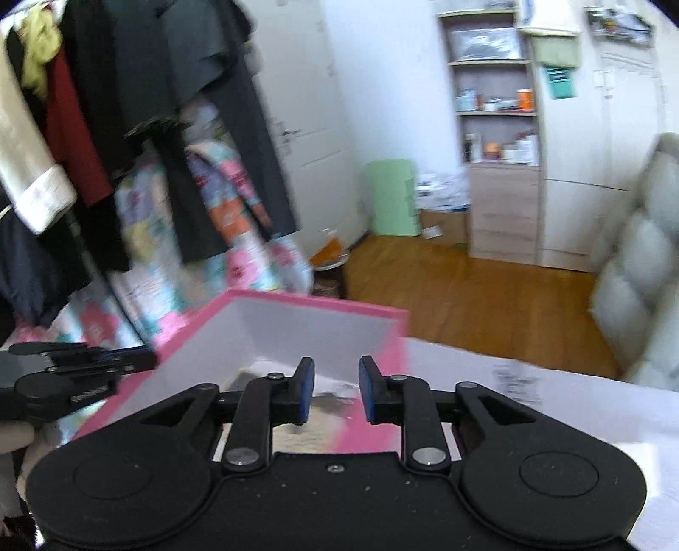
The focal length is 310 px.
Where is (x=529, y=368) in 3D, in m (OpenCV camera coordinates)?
(0.213, 0.080, 0.293)

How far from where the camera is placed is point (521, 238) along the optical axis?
5.433 ft

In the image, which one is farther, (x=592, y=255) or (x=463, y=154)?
(x=463, y=154)

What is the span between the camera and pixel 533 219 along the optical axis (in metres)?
1.548

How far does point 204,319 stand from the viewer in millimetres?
333

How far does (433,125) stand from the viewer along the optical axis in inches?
72.52

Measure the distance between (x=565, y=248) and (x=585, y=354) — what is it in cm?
75.5

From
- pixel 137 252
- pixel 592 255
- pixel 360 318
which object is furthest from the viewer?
pixel 592 255

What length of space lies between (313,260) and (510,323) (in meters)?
1.049

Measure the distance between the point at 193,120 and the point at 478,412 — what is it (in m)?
1.123

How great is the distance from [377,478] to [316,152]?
207.0 centimetres

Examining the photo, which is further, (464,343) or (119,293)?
(464,343)

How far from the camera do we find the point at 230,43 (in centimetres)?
67.8

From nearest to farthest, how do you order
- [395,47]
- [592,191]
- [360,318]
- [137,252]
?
[360,318]
[137,252]
[592,191]
[395,47]

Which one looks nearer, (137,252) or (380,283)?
(137,252)

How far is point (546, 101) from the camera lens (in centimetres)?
112.7

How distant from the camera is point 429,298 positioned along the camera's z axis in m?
1.676

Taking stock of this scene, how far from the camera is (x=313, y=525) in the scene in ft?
0.133

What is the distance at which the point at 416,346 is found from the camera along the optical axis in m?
0.362

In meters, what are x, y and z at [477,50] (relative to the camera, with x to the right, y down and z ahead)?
(0.769, -1.315, 1.191)

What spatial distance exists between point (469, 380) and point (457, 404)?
0.251 meters

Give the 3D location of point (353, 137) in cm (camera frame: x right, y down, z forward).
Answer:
(14.4, -120.5, 221.7)

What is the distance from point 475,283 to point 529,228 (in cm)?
48.8
